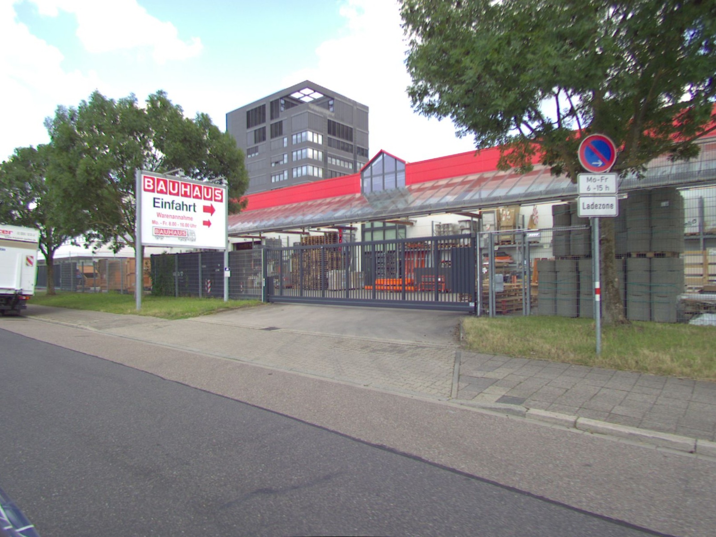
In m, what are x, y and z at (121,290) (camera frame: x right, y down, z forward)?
(-16.19, 1.45, 29.93)

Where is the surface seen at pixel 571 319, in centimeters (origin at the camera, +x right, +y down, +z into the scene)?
(512, 120, 1094)

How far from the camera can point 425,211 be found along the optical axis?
25700 millimetres

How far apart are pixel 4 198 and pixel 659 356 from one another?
33.6 m

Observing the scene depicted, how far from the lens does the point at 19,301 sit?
17944 mm

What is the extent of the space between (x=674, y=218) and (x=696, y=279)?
4.16 metres

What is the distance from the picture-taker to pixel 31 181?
28.0 m

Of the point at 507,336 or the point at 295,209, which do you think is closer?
the point at 507,336

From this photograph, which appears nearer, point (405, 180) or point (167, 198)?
point (167, 198)

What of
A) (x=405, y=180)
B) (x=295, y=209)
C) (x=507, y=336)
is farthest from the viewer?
(x=295, y=209)

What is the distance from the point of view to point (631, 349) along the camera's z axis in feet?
23.8

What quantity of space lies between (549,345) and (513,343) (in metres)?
0.57

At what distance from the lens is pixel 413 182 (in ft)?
105

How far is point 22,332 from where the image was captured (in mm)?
12632

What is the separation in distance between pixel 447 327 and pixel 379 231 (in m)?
23.3

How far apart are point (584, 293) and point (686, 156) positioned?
3.84 m

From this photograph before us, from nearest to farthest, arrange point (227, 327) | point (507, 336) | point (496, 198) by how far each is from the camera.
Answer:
point (507, 336) → point (227, 327) → point (496, 198)

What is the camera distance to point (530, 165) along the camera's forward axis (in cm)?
1259

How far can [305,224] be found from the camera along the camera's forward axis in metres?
32.2

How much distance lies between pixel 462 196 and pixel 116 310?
1898 centimetres

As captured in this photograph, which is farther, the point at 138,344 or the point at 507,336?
the point at 138,344

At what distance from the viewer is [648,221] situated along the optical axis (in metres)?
10.9

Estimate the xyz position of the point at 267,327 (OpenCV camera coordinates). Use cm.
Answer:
(-252, 160, 1238)
